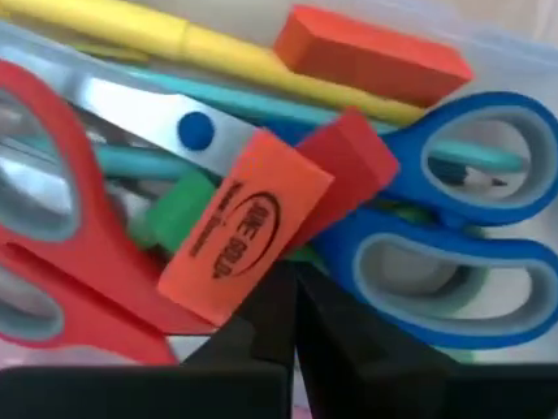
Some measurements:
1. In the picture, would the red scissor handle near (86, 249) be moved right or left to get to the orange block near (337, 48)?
Right
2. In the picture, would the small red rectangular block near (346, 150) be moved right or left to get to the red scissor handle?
Left
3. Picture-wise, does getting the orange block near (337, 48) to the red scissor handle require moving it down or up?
Down
